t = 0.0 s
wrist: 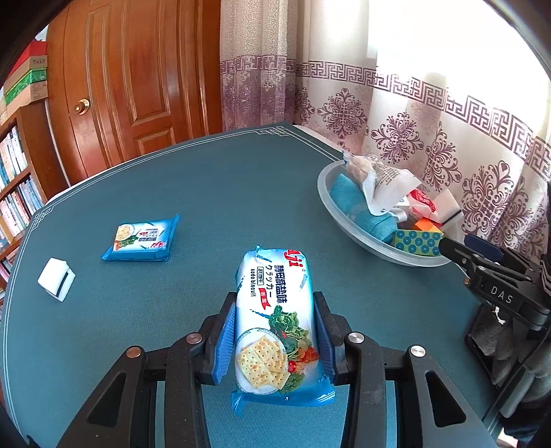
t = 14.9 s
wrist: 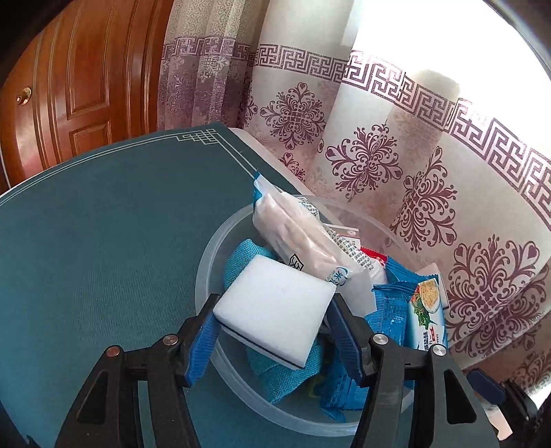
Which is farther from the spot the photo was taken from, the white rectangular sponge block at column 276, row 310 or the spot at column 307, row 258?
the spot at column 307, row 258

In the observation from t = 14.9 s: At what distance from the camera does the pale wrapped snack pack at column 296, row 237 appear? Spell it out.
six inches

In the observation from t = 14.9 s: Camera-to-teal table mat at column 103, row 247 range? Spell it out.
six inches

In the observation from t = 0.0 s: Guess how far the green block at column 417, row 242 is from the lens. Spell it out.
eight inches

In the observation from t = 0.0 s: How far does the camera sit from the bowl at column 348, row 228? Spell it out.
eight inches

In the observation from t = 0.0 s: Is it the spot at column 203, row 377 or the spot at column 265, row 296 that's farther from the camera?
the spot at column 265, row 296

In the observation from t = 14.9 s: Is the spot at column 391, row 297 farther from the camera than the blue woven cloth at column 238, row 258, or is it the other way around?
the blue woven cloth at column 238, row 258

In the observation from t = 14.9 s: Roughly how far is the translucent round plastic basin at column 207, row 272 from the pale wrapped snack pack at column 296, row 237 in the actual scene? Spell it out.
three inches

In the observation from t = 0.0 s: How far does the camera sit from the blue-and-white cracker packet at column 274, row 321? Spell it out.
four inches

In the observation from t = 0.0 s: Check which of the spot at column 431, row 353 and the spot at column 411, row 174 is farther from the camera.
the spot at column 411, row 174

